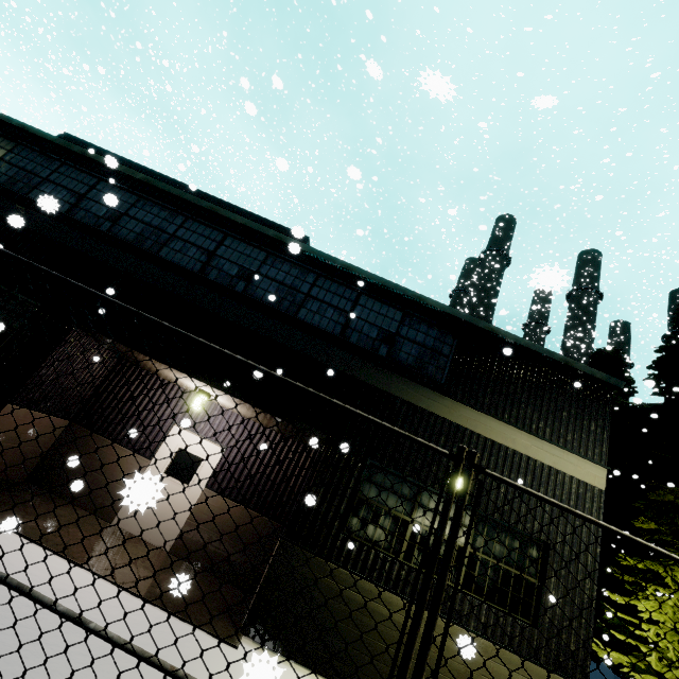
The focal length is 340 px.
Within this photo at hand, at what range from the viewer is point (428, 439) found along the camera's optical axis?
24.2ft

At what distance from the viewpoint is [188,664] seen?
173 inches

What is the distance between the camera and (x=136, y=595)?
539 centimetres

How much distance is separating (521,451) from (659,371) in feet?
48.0

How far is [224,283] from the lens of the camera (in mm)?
8484

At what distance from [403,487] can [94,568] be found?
5.60m

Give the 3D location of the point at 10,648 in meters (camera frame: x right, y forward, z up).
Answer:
(-3.26, 3.36, -3.06)

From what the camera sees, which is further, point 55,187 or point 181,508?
point 55,187

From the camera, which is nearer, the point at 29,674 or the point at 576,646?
the point at 29,674

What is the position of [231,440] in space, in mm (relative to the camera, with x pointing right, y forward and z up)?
(-2790, 8797, -2625)

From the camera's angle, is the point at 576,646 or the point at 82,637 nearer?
the point at 82,637

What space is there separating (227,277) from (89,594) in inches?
254

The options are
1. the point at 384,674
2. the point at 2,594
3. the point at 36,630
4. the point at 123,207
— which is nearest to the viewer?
the point at 36,630

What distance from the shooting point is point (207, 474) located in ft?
27.8

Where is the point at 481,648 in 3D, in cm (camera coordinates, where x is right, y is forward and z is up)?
(252, 603, -549)

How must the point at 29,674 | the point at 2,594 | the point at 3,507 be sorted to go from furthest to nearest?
the point at 3,507 > the point at 2,594 > the point at 29,674

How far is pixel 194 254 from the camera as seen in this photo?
28.6 feet

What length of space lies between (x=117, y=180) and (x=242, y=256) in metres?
4.08

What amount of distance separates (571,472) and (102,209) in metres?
13.1

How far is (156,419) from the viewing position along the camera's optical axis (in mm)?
8797

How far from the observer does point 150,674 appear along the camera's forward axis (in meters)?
3.92

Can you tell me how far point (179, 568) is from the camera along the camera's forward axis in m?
7.21

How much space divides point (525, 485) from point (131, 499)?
7.93m
